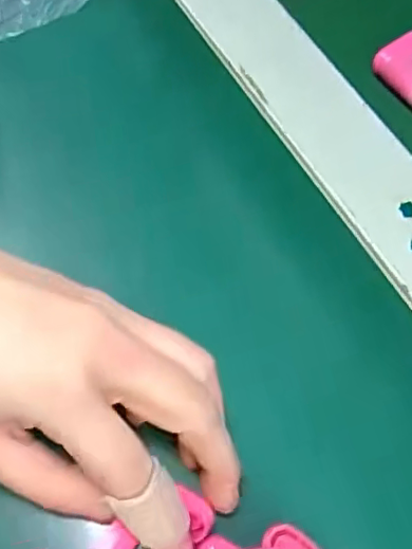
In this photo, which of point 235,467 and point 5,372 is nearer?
point 5,372

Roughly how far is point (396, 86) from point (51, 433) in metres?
0.25

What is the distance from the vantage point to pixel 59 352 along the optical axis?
8.00 inches

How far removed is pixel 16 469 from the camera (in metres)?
0.21

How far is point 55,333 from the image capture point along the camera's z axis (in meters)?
0.20

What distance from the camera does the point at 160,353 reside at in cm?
21.7

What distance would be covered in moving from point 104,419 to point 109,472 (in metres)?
0.02

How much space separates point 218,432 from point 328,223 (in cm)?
24.2

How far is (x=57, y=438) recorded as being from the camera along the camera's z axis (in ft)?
0.65

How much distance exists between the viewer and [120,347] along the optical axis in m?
0.21

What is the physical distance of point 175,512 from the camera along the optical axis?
0.687 feet

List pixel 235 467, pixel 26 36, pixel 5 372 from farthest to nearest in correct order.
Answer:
pixel 26 36 → pixel 235 467 → pixel 5 372

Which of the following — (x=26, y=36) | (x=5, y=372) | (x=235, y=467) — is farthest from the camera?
(x=26, y=36)

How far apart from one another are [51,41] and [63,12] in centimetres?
1.7

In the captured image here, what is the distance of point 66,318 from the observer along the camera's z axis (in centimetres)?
20.7

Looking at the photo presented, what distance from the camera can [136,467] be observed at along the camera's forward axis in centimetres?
20.3

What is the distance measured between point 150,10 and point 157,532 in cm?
27.1

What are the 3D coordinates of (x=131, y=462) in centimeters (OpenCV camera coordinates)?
(-2.4, 6.1, 20.3)

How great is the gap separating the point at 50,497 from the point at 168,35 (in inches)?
10.25

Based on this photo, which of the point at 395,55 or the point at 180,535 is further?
the point at 395,55

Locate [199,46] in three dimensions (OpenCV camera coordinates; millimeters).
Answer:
(-4, -134, 368)

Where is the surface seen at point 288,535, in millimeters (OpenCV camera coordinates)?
(30, 94, 229)

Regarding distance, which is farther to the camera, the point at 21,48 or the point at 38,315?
the point at 21,48
